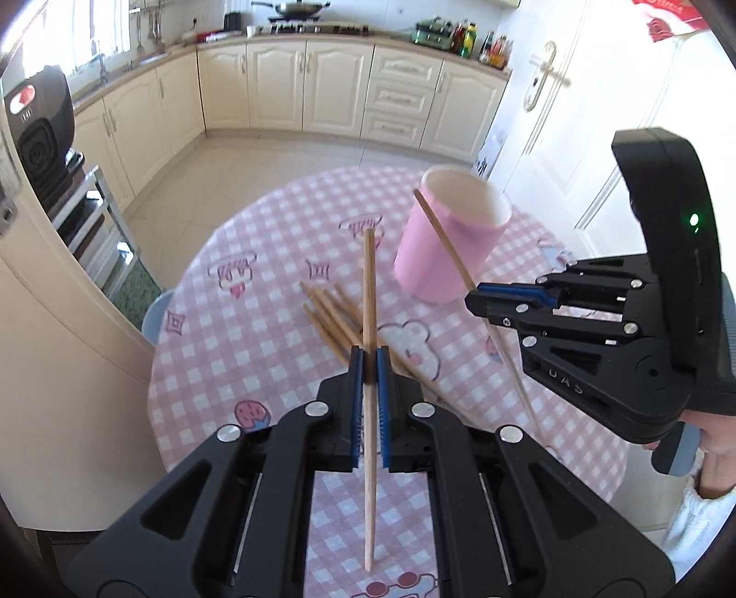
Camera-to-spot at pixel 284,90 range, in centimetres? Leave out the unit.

143.8

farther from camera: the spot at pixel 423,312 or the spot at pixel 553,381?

spot at pixel 423,312

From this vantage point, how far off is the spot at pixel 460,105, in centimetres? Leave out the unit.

141.8

